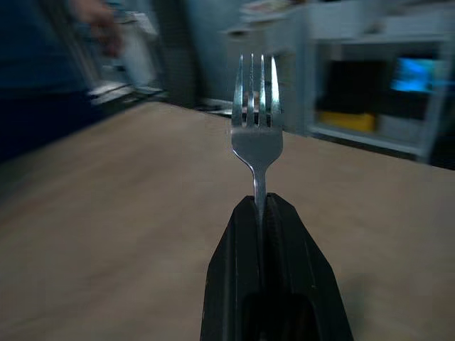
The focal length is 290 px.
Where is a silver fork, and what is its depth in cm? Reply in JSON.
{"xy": [257, 142], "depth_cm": 12.1}
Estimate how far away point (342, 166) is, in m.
0.29
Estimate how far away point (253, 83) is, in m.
0.14
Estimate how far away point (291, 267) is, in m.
0.07
